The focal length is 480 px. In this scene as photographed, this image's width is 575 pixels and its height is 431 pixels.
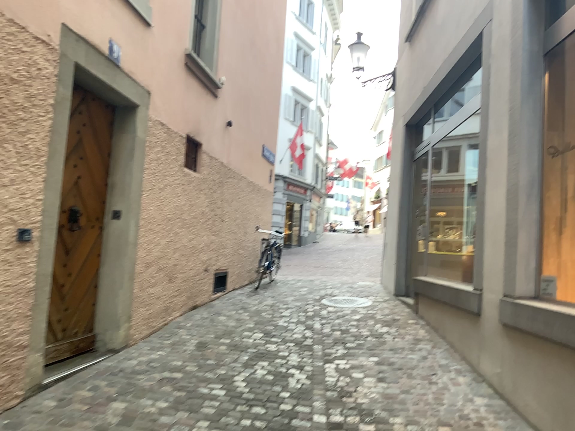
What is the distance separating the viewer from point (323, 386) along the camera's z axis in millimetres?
3576

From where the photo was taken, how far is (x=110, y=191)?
4.12 metres

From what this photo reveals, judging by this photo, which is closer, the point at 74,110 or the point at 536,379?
the point at 536,379

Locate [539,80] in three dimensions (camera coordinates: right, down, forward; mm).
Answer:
(1825, -962, 3416)

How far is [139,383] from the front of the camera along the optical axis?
336cm

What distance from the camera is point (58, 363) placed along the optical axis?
11.8 ft

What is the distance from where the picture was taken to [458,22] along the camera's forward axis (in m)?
4.69

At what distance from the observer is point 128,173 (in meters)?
4.24

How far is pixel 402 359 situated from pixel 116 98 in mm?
3357

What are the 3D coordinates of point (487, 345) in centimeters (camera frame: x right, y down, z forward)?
(154, 98, 360)

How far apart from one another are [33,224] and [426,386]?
116 inches

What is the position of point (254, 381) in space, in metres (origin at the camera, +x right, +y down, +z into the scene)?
(-0.22, 1.24, 3.57)

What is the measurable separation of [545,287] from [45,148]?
3.38 m

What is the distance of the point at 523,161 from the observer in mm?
3367

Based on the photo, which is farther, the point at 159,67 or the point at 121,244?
the point at 159,67

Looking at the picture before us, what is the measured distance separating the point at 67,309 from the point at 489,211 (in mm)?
3315

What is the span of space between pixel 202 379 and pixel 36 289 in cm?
133

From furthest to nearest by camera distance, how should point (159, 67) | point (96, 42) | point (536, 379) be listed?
point (159, 67), point (96, 42), point (536, 379)

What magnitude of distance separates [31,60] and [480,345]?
3701 mm

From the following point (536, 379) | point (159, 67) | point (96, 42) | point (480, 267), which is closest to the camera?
point (536, 379)

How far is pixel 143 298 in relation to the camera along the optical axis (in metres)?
4.50

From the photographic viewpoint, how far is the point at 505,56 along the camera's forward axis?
3578 mm

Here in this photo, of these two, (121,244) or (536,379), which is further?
(121,244)
